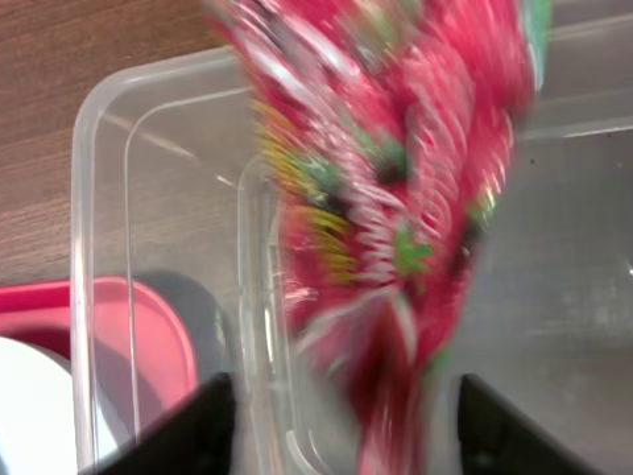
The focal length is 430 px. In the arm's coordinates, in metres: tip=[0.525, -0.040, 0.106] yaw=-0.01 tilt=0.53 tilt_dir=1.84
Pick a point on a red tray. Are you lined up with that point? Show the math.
Red tray: pixel (23, 312)
Spot straight below the gripper: (383, 328)
Gap right in the picture ≈ -0.204 m
Gap up in the picture ≈ 0.003 m
Picture right, in the arm's axes = (cos(yaw), sin(yaw)) = (cos(-0.01), sin(-0.01)) = (1.000, -0.010)
Picture up, in the arm's axes = (-sin(yaw), cos(yaw)) = (0.010, 1.000)
Move = gap right × picture right + gap up × picture up = -0.204 × (1.000, -0.010) + 0.003 × (0.010, 1.000) = (-0.204, 0.005) m
Goal = tip + move = (0.525, -0.040) + (-0.204, 0.005) = (0.321, -0.035) m
Length of the move = √((-0.204)² + 0.005²) = 0.204 m
Lined up (within 0.02 m)? 0.204 ≥ 0.02, so no
